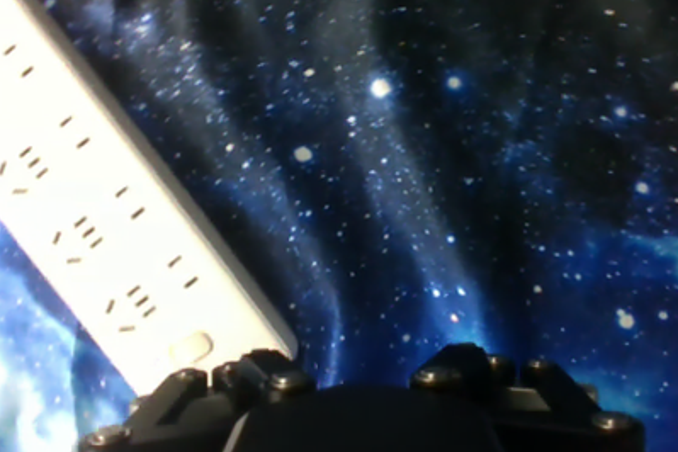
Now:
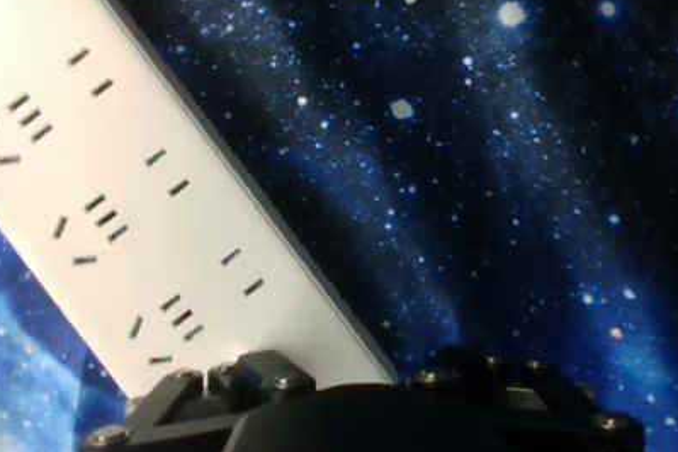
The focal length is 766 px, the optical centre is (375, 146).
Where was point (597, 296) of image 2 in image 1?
[441, 291]
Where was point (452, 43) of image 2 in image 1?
[340, 106]
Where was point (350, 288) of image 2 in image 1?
[264, 280]
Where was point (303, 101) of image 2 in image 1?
[230, 147]
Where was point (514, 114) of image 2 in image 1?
[383, 160]
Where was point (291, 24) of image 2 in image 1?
[221, 92]
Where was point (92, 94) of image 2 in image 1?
[76, 147]
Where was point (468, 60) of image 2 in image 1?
[352, 118]
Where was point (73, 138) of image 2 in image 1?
[64, 177]
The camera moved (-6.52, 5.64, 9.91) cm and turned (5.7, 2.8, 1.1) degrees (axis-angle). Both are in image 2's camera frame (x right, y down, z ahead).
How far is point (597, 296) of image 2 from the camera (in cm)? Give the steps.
Same point in image 1: (441, 291)
Lens distortion: small
Without the rotation = (441, 291) rotated by (-5.7, -2.8, -1.1) degrees = (408, 370)
Shift in x = 408 - 597 = -189 px
Pixels from centre = 408 - 375 = 33 px
Depth = (focal length * move right - pixels from centre * move ahead) / shift = (766 * (-6.52) - 33 * 9.91) / (-189) = (-4994.32 - 327.03) / (-189) = -5321.35 / (-189) = 28.2 cm
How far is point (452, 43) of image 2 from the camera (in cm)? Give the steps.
Same point in image 1: (340, 106)
Lens distortion: small
Without the rotation = (340, 106) rotated by (-5.7, -2.8, -1.1) degrees = (302, 183)
Shift in x = 302 - 452 = -150 px
Pixels from centre = 302 - 375 = -73 px
Depth = (focal length * move right - pixels from centre * move ahead) / shift = (766 * (-6.52) - (-73) * 9.91) / (-150) = (-4994.32 - (-723.43)) / (-150) = -4270.89 / (-150) = 28.5 cm
